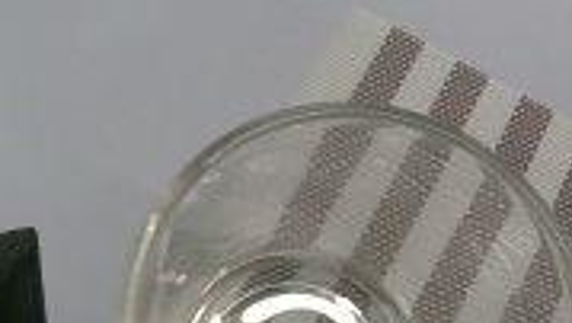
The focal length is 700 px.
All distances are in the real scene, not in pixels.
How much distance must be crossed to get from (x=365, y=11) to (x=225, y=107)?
5.7 centimetres

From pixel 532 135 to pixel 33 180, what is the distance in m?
0.148

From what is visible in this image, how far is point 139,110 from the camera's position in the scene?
0.667ft

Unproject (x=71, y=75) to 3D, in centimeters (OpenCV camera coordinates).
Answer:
(-6.3, -2.5, 20.5)

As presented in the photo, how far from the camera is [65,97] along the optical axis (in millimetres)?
202

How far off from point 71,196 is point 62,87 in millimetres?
34

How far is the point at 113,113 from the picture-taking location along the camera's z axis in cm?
20.2

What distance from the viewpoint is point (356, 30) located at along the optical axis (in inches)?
8.76

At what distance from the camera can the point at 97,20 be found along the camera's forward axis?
21.3 centimetres

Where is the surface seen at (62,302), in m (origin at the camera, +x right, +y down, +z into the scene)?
(-0.059, 0.037, 0.179)

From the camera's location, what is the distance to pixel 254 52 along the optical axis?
0.707ft

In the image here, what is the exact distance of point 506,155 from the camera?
0.212 m

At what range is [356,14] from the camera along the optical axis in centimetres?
22.5

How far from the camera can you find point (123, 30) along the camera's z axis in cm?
21.3

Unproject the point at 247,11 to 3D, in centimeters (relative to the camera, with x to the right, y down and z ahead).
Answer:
(-1.2, -4.6, 22.1)
